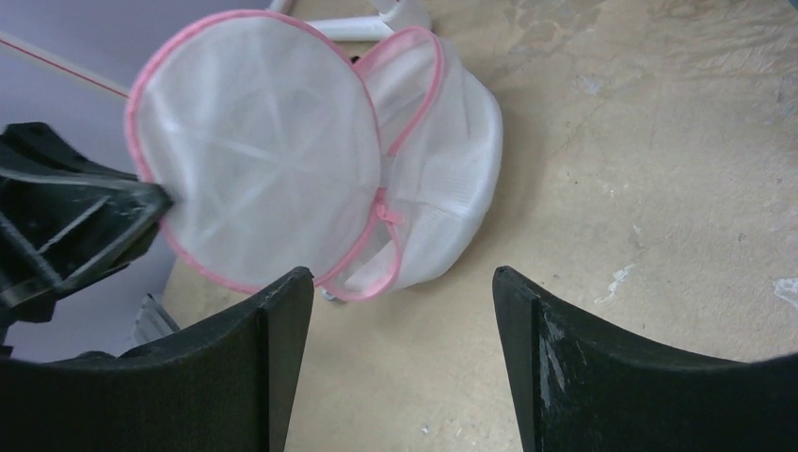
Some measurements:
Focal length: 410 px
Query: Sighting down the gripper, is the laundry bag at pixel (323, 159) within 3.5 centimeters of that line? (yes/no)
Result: no
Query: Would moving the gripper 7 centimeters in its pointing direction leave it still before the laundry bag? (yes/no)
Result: yes
